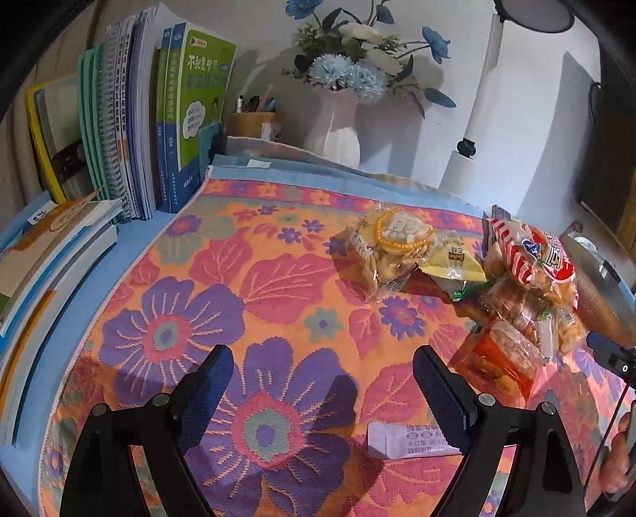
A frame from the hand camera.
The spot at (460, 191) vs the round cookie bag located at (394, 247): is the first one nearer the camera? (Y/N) N
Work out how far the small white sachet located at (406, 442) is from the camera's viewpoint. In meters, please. 0.116
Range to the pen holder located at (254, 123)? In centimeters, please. 30.2
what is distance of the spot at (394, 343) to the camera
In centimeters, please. 17.2
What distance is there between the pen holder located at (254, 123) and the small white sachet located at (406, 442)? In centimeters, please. 40.6
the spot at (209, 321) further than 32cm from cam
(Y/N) N
